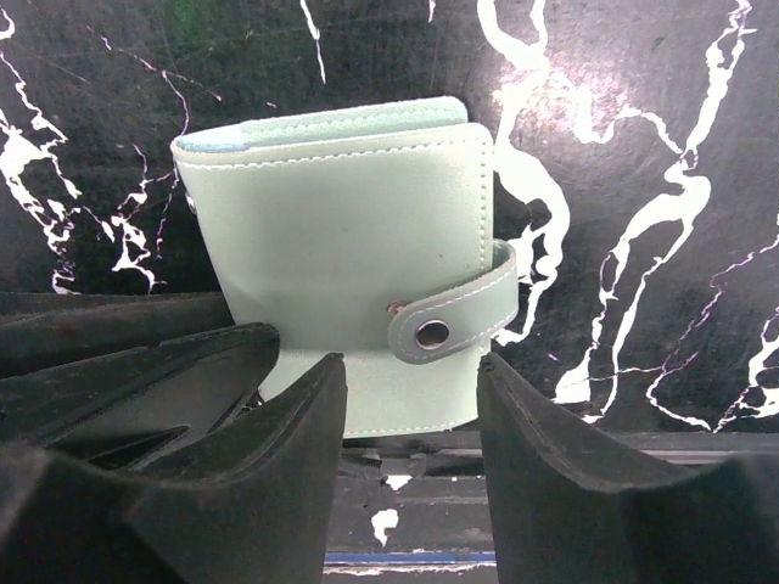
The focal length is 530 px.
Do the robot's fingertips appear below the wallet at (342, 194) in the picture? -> yes
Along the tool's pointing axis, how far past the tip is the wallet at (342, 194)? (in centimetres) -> 2.3
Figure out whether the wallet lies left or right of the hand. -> left
